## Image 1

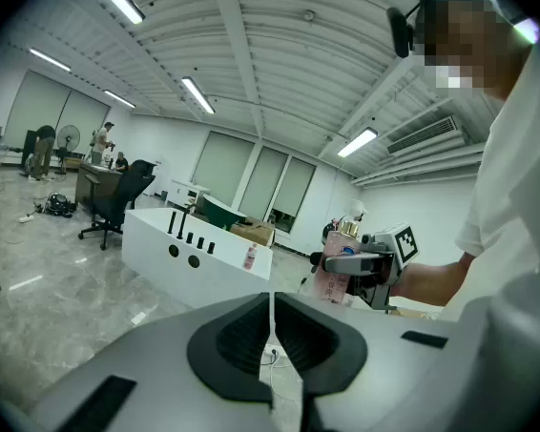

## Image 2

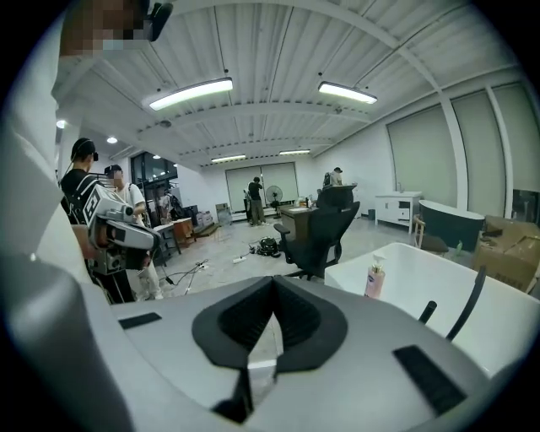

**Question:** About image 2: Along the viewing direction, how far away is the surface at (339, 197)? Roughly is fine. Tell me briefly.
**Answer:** 0.8 m from the camera.

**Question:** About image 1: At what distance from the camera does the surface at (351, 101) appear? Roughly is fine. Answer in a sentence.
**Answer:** It's 1.6 m away.

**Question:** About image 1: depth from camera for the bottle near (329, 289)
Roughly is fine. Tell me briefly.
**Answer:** 0.2 m, roughly.

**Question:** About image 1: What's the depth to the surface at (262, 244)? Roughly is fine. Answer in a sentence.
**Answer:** It's roughly 2.6 m from the lens.

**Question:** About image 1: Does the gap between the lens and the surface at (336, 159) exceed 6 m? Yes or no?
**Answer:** No

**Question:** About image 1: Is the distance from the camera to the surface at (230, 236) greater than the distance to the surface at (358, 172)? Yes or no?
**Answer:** No

